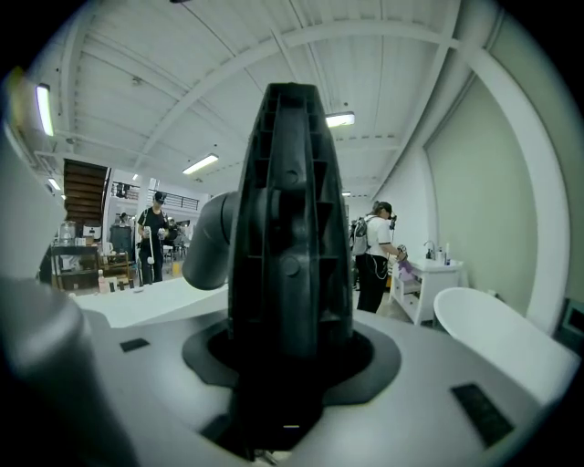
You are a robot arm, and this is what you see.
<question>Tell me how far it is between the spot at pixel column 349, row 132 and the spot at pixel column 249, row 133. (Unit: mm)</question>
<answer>Best guess: 1779 millimeters.</answer>
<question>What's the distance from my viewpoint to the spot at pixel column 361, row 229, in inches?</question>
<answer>Estimated at 53.9 inches.</answer>
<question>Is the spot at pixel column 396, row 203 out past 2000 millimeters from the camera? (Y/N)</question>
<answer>Y</answer>
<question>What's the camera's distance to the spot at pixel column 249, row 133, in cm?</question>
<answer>Somewhere near 206.6 centimeters.</answer>
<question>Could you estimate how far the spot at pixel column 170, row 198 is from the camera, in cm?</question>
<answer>Roughly 405.4 centimeters.</answer>
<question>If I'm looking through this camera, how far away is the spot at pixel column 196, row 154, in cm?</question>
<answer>I'd say 243.0 centimeters.</answer>
